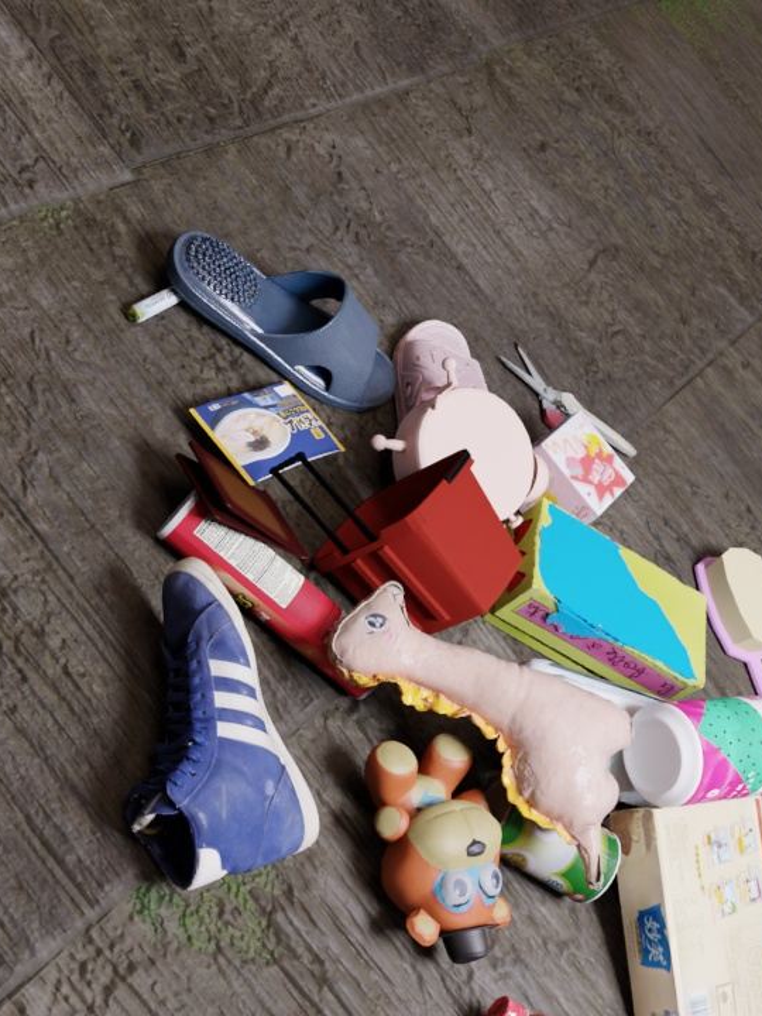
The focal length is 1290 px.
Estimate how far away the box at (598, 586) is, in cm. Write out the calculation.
Opposite edges: (521, 561), (705, 672)
Physical span ≈ 21.1 cm
Span in the image = sqrt((705 - 521)^2 + (672 - 561)^2) = 215 px
Depth = focal length * physical span / span in the image = 1290 * 21.1 / 215 = 126.6 cm
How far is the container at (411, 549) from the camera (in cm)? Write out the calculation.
Opposite edges: (273, 470), (517, 570)
Physical span ≈ 22.7 cm
Span in the image = sqrt((517 - 273)^2 + (570 - 470)^2) = 264 px
Depth = focal length * physical span / span in the image = 1290 * 22.7 / 264 = 110.9 cm
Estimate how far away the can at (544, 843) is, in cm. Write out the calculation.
Opposite edges: (486, 797), (621, 860)
Physical span ≈ 12.6 cm
Span in the image = sqrt((621 - 486)^2 + (860 - 797)^2) = 149 px
Depth = focal length * physical span / span in the image = 1290 * 12.6 / 149 = 109.1 cm
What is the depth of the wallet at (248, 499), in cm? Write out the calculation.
Opposite edges: (176, 456), (310, 558)
Physical span ≈ 13.8 cm
Span in the image = sqrt((310 - 176)^2 + (558 - 456)^2) = 168 px
Depth = focal length * physical span / span in the image = 1290 * 13.8 / 168 = 106.0 cm
